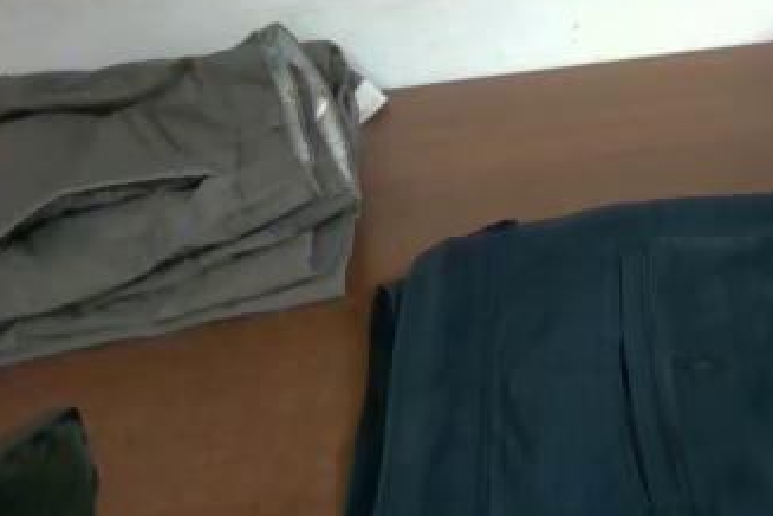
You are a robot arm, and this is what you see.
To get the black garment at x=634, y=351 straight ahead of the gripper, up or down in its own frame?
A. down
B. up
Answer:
A
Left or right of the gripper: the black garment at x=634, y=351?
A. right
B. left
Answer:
A
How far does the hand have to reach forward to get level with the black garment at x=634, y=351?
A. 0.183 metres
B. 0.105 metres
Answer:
A
